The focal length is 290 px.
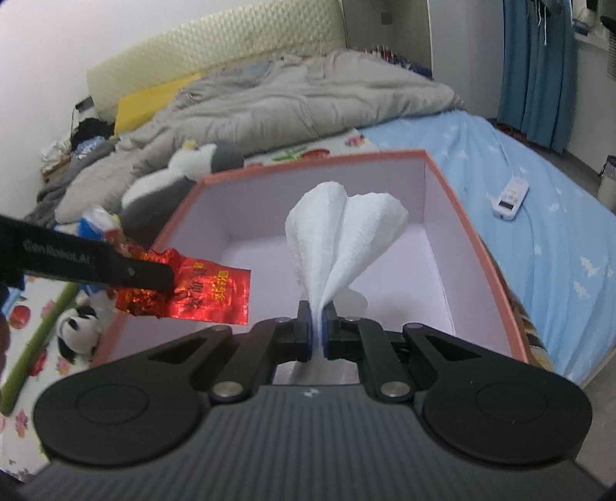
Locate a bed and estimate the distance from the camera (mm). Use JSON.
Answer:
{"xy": [539, 216], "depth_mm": 353}

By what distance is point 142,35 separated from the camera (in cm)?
130.6

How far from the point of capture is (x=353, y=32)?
1.597 meters

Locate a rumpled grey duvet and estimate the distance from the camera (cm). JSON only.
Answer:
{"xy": [293, 96], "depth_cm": 67.9}

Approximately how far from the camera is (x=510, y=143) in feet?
1.830

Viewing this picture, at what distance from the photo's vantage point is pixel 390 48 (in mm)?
1694

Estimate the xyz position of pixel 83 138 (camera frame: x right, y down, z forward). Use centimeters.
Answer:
(-153.0, -68.2, 136.6)

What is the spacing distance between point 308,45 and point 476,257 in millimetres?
1899

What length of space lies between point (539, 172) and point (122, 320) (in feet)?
2.366

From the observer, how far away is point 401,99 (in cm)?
68.8

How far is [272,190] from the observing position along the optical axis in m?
0.376

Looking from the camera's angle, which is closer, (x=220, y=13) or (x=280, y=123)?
(x=280, y=123)

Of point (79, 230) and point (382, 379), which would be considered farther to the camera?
point (79, 230)

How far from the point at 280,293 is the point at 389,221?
0.649ft

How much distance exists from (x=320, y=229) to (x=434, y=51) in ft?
6.083

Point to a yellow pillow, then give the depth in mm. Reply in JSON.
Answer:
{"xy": [154, 96], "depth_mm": 1424}

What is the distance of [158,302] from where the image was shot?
0.562ft

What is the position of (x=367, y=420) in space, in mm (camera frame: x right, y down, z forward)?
(12, 38, 51)

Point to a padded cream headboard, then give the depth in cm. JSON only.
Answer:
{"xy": [216, 46], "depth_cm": 146.4}

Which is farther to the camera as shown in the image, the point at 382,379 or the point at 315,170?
the point at 315,170

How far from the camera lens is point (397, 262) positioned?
34.9 centimetres
